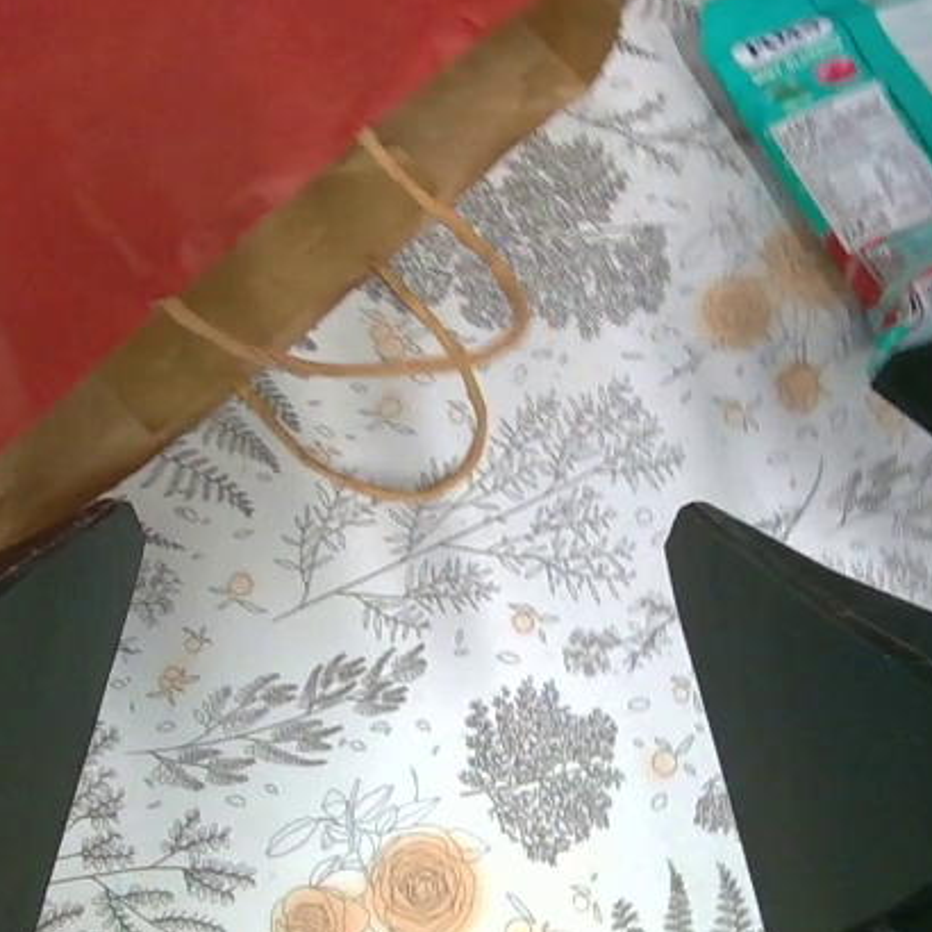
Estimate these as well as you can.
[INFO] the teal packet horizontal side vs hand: Right
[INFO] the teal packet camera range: 13.8 inches
